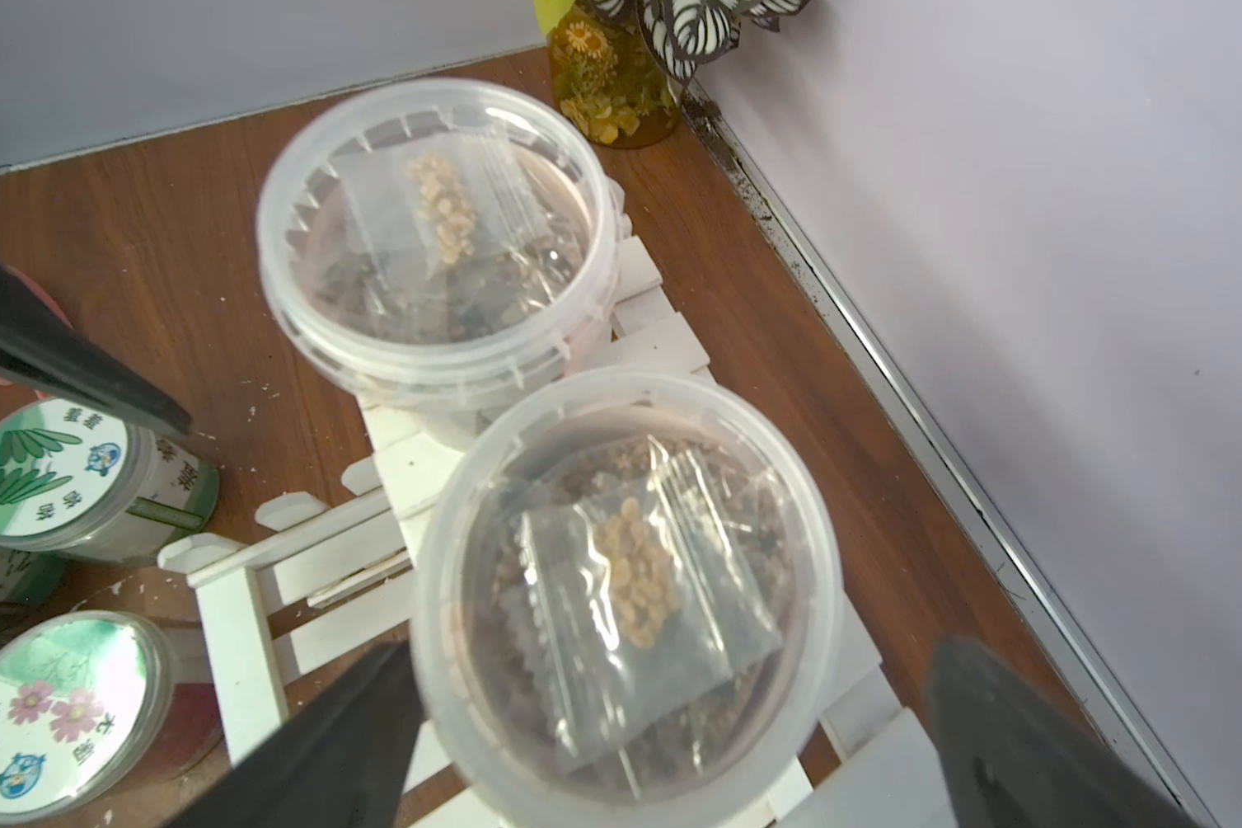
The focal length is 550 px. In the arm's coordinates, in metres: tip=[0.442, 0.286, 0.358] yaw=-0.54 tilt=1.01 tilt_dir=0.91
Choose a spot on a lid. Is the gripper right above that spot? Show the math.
Lid: pixel (61, 712)
Where the gripper would land: (687, 680)
Offset right in the picture ~ -0.253 m
Offset up in the picture ~ -0.005 m
Picture right, in the arm's axes = (cos(yaw), sin(yaw)) = (cos(-0.54), sin(-0.54)) = (0.858, -0.514)
Picture up, in the arm's axes = (-sin(yaw), cos(yaw)) = (0.514, 0.858)
Move = offset right * picture right + offset up * picture up = -0.253 * (0.858, -0.514) + (-0.005) * (0.514, 0.858) = (-0.220, 0.126) m
New position = tip + move = (0.442, 0.286) + (-0.220, 0.126) = (0.222, 0.412) m
Distance to move = sqrt((-0.220)**2 + 0.126**2) = 0.254 m
Lined up (within 0.02 m)? 0.254 >= 0.02, so no
